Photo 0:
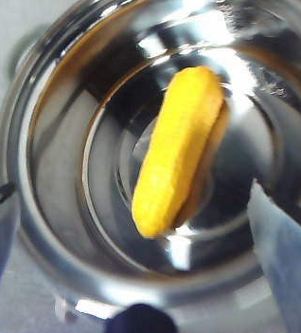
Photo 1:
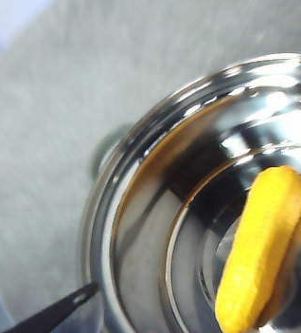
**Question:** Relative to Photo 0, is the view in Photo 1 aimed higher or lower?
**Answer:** higher

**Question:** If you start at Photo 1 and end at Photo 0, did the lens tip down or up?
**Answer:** down

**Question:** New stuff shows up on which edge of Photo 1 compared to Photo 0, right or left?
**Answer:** left

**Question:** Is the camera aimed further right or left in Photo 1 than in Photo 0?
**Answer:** left

